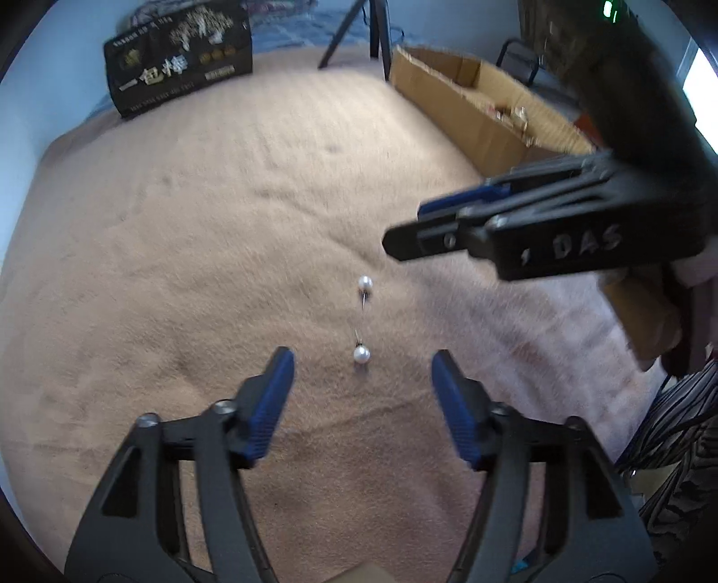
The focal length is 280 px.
[request] depth from camera for the spot at pixel column 216, row 278
(Unit: m) Roughly is fine.
[reply] 0.16
[request] the depth at the spot at pixel column 554, row 228 (m)? Roughly is fine.
[reply] 0.06
[request] What's the depth of the spot at pixel column 531, row 355 in this frame (m)? Roughly is fine.
[reply] 0.16
[request] Which object lies further away from the lens, the spot at pixel column 320, row 282 or the spot at pixel column 443, row 358?
[reply] spot at pixel column 320, row 282
[request] Let me know the depth of the spot at pixel column 209, row 275. (Unit: m) Roughly is fine.
[reply] 0.16
[request] Tell me how far it is between the spot at pixel column 320, row 282 and the spot at pixel column 531, row 355. (Unit: m) Roughly is fine.
[reply] 0.15
[request] At what distance from the camera does the spot at pixel column 260, row 279 appear (m)? Roughly is fine.
[reply] 0.16
[request] Q: distance between the spot at pixel column 554, row 228 and the spot at pixel column 216, row 278 (m)? Roughly is fine.
[reply] 0.18
